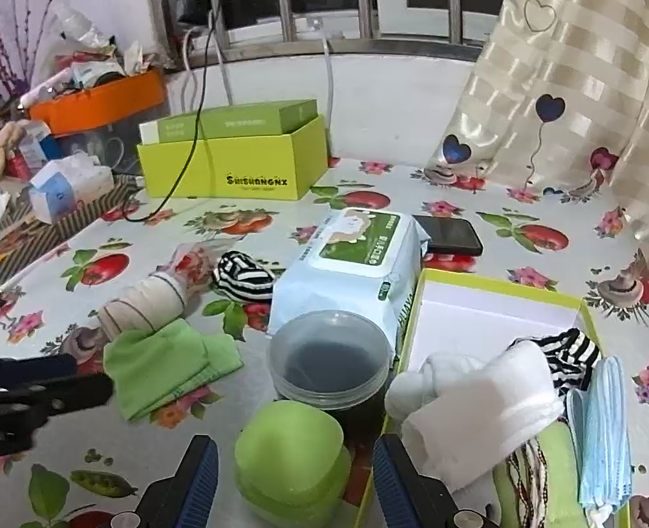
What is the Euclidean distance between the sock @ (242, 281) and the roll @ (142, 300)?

9.0 centimeters.

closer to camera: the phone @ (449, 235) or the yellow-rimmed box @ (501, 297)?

The yellow-rimmed box.

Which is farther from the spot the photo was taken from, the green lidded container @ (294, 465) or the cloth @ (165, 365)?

The cloth.

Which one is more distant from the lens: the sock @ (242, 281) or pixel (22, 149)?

Pixel (22, 149).

